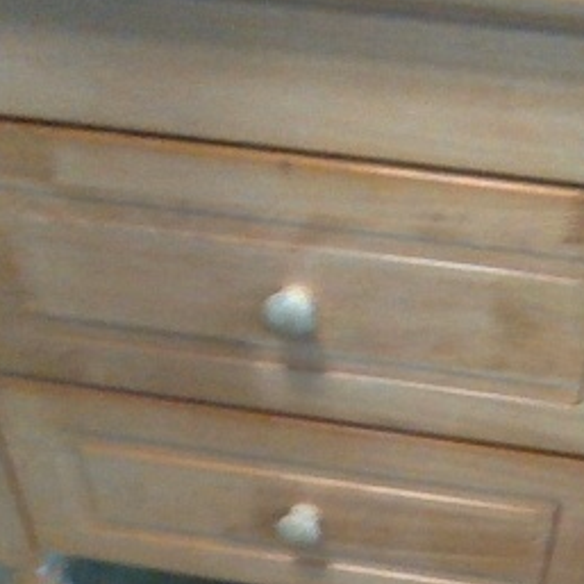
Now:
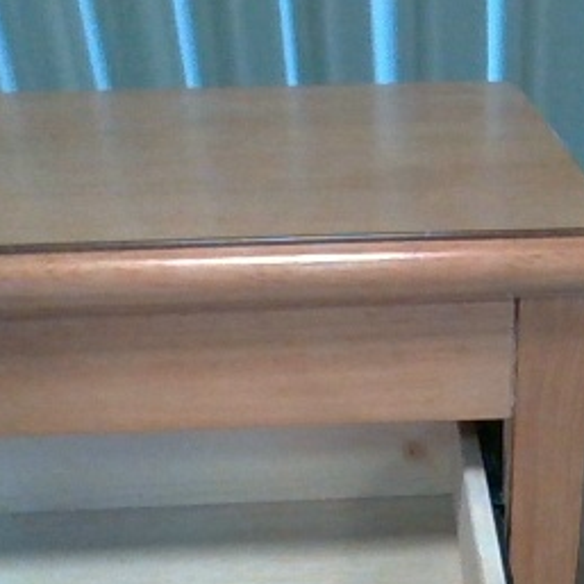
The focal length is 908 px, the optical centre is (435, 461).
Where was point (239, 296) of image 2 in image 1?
[458, 1]
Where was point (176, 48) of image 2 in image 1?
out of view
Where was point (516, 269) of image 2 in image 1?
out of view
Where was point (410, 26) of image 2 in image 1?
out of view
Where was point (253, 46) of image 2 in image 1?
out of view
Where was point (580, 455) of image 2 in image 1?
out of view
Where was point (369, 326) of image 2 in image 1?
out of view
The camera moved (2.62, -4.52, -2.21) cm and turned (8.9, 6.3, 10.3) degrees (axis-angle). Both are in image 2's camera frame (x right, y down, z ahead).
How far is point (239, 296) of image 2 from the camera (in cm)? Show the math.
Same point in image 1: (458, 1)
Lens distortion: small
Corrected for the turn = (458, 1) rotated by (-8.9, -6.3, -10.3) degrees = (294, 175)
Disparity in y = 175 - 296 = -121 px
Pixels from centre = 175 - 461 = -286 px
Depth = (focal length · move down - pixels from centre · move ahead) / disparity = (908 · (-4.52) - (-286) · (-2.21)) / (-121) = (-4104.16 - 632.06) / (-121) = -4736.22 / (-121) = 39.1 cm
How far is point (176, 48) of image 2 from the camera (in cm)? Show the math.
Same point in image 1: out of view, so can't triangulate
Estimated depth ≈ 120.0 cm
